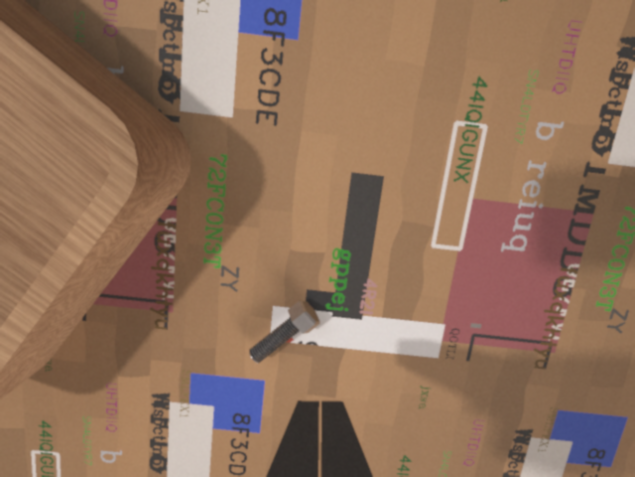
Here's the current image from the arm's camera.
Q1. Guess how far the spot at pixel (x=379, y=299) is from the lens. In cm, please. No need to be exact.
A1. It's roughly 17 centimeters from the lens.

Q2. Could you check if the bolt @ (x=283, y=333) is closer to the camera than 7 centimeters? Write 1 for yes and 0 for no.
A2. 0

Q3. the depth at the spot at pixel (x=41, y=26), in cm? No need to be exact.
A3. 13 centimeters, roughly.

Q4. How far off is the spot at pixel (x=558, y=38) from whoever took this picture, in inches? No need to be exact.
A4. It's 6 inches away.

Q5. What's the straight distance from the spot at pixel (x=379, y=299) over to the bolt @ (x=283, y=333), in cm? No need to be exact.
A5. 5 centimeters

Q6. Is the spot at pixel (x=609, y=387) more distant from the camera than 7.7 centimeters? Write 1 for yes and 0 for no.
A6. 1

